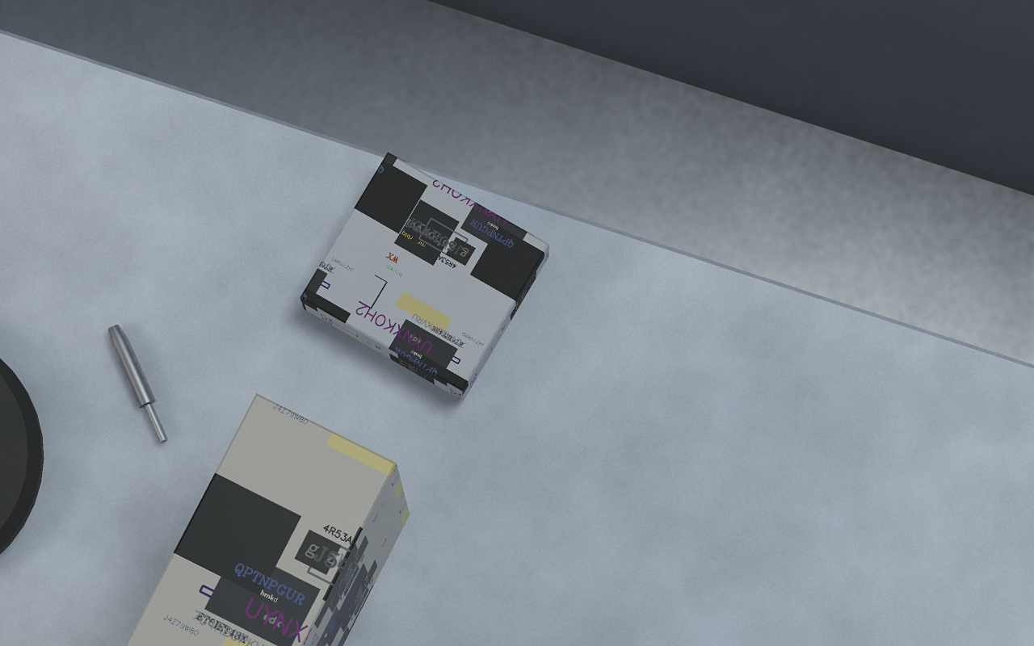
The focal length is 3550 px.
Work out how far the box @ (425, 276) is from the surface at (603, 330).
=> Somewhere around 8 centimeters.
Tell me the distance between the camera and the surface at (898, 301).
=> Looks like 228 centimeters.
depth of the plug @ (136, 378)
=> 151 centimeters from the camera.
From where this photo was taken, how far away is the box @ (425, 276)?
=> Its depth is about 149 centimeters.
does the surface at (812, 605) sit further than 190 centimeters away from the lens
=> nope
